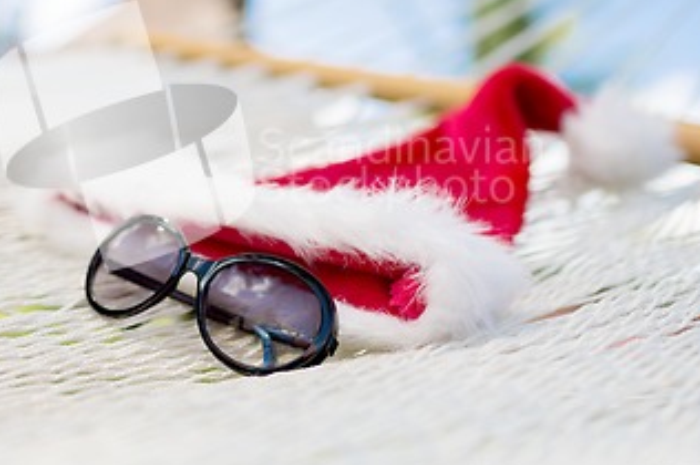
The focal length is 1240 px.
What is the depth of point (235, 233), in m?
0.685
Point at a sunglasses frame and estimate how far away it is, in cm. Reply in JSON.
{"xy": [200, 297], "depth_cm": 62.9}
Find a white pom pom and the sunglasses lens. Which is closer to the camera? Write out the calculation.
White pom pom: pixel (619, 142), depth ≈ 88.9 cm
Sunglasses lens: pixel (262, 315), depth ≈ 63.1 cm
Depths: 63.1 < 88.9
Closer to the camera: sunglasses lens
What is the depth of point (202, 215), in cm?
69.9
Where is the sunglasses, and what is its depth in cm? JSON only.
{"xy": [222, 300], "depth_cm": 64.4}
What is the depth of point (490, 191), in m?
0.775
